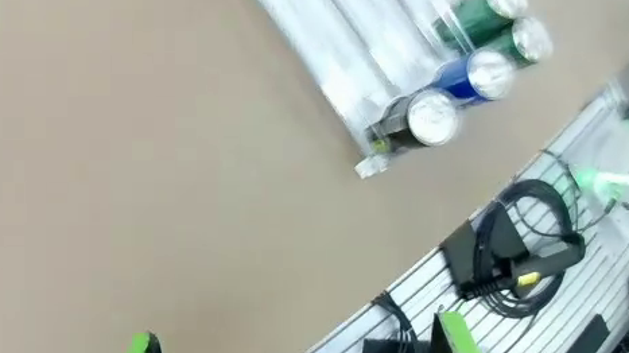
In camera-relative terms, what left/right, up/down and forward/back movement carries the silver-topped can at (x=420, y=120) to the position of the blue can at (x=478, y=77)? (in millimeters) Use signs: + is left and up and forward.
Answer: [-58, +42, -8]
Is the silver-topped can at (x=420, y=120) slimmer than 20 mm?
Answer: No
